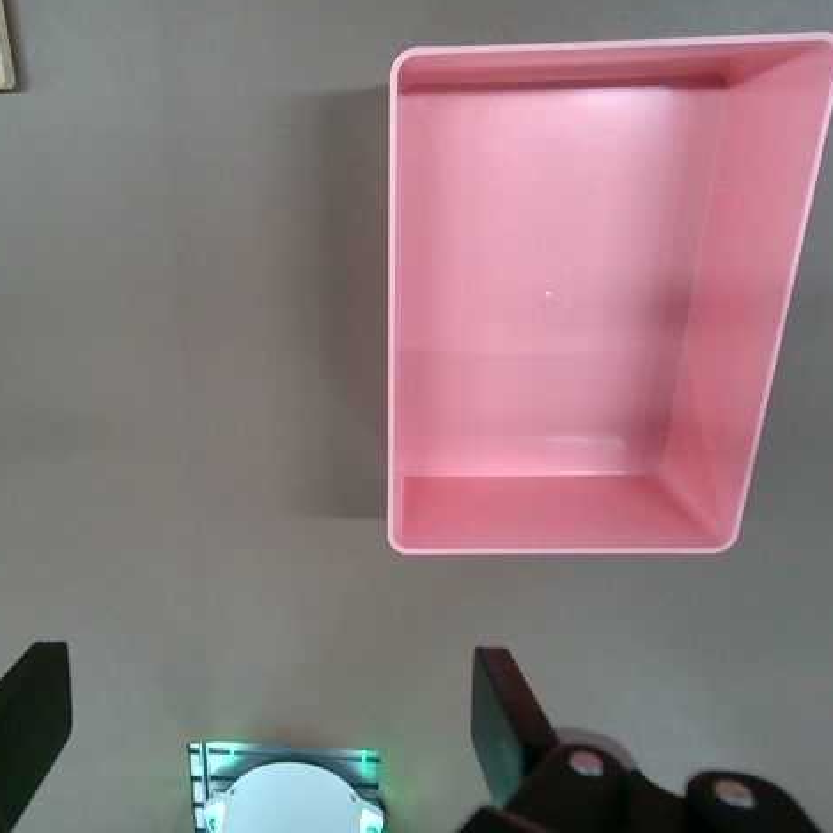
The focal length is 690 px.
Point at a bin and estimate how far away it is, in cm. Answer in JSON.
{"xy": [780, 302], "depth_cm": 40.6}
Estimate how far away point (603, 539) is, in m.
0.483
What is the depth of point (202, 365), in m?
0.546
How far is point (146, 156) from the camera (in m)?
0.490
